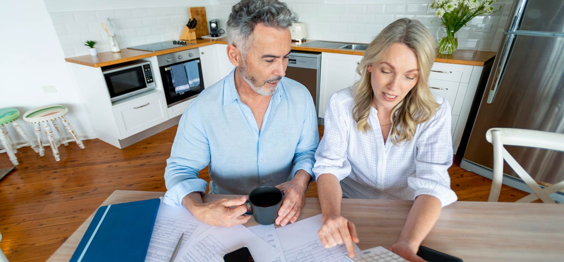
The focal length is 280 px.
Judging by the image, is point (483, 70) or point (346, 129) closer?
point (346, 129)

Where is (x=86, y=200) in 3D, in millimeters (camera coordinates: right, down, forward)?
(-1520, 542, 2188)

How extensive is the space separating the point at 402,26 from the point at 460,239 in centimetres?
68

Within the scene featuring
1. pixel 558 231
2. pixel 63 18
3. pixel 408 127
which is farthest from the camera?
pixel 63 18

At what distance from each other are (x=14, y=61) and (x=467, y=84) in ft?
13.4

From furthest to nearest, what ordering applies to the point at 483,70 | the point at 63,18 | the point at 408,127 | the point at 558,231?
the point at 63,18 > the point at 483,70 > the point at 408,127 > the point at 558,231

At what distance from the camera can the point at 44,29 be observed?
2.69 m

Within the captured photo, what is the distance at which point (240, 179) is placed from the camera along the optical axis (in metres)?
1.23

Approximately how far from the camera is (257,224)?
2.69ft

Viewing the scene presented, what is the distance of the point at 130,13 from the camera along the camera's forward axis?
128 inches

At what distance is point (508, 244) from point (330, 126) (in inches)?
25.3

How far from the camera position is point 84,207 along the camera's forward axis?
2.12 meters

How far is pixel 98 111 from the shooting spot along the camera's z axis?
2875 millimetres

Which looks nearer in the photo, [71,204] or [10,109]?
[71,204]

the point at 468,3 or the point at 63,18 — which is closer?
the point at 468,3

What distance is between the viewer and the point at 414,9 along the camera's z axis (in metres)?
2.88

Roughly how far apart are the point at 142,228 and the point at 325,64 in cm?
253

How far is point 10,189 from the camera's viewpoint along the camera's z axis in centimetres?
236

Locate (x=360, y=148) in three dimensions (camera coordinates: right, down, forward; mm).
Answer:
(321, 72, 1153)

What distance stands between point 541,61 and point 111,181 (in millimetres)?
3346

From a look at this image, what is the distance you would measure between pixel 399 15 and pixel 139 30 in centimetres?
299

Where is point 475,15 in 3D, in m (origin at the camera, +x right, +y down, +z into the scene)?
(1.58, -0.95, 2.29)

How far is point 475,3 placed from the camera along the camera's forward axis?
2199mm
